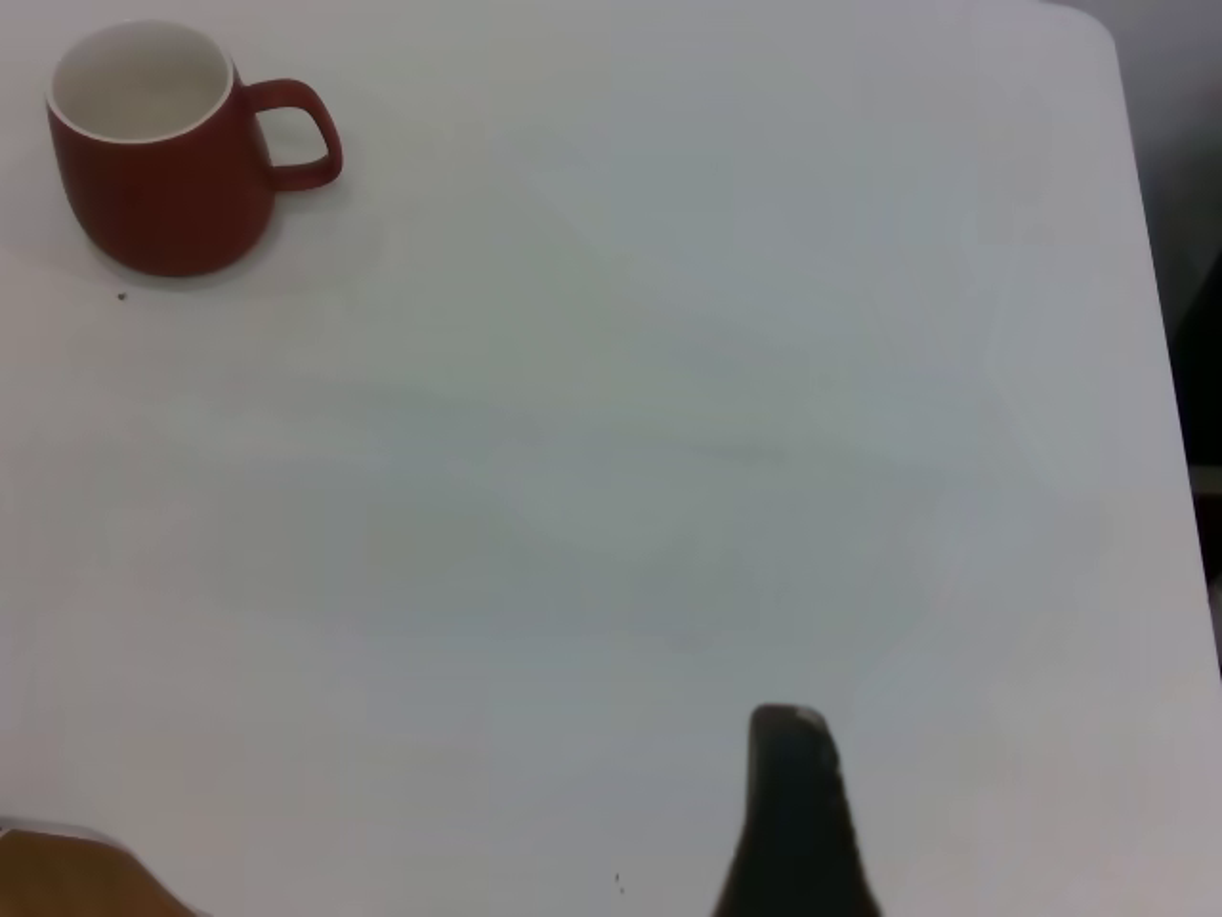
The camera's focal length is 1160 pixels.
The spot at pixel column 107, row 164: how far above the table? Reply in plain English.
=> Relative to the table, the height of the spot at pixel column 107, row 164 is 3.2 in.
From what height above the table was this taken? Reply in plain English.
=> The camera is 18.1 in above the table.
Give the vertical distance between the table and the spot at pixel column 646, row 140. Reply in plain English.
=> Measured up from the table, the spot at pixel column 646, row 140 is at 0.0 in.
